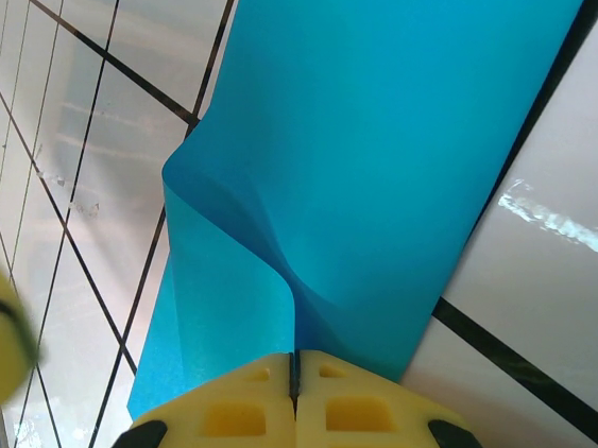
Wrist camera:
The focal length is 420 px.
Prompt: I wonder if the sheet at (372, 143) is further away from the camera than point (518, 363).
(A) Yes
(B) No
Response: A

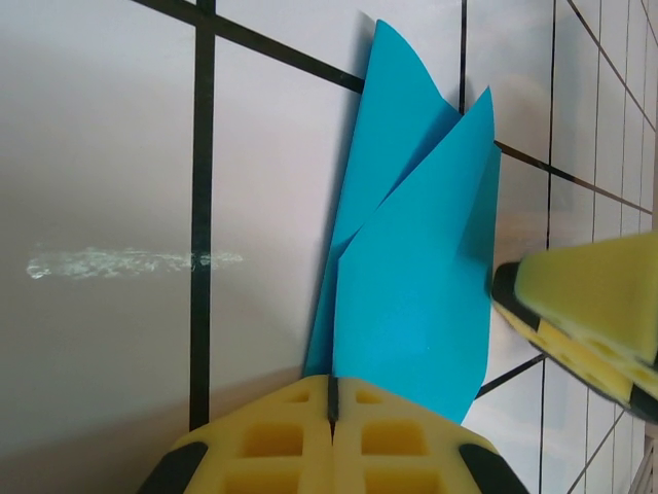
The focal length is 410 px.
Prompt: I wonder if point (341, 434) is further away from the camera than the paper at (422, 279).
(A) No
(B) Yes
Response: A

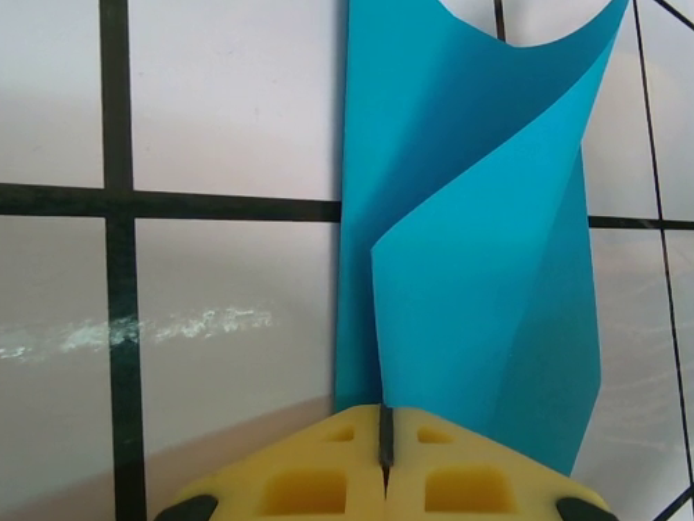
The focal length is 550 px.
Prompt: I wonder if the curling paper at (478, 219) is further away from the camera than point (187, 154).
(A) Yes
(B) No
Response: A

